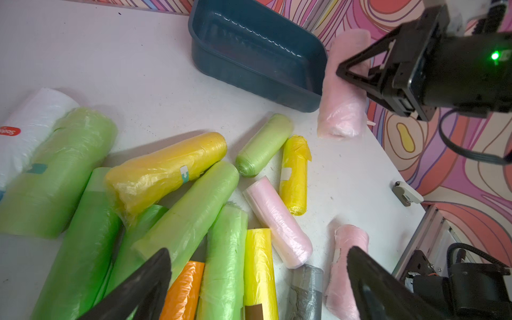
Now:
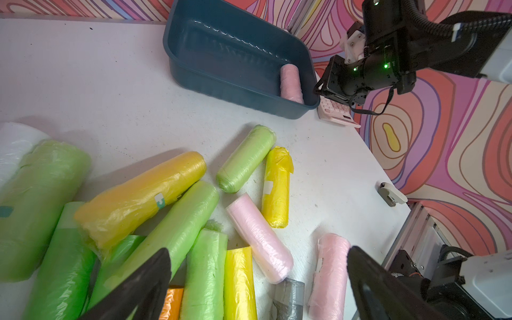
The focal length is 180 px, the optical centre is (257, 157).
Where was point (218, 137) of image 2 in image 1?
[236, 123]
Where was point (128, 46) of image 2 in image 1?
[153, 32]
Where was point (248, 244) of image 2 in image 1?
[267, 226]
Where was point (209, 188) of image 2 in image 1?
[230, 167]
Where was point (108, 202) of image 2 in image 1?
[138, 167]
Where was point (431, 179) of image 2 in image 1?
[447, 181]
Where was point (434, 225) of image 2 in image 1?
[450, 229]
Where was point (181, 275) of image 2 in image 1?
[201, 251]
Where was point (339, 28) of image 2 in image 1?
[354, 27]
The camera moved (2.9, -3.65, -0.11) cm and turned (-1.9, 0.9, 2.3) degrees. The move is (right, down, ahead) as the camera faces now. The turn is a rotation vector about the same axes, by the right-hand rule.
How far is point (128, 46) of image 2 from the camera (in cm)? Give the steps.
Match in image 1: (153, 32)
Lens distortion: small, but non-square pixels can throw off triangulation
Estimated depth: about 35.9 cm
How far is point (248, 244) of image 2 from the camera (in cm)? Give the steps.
Match in image 1: (267, 226)
Lens distortion: small, but non-square pixels can throw off triangulation
Estimated depth: about 27.7 cm
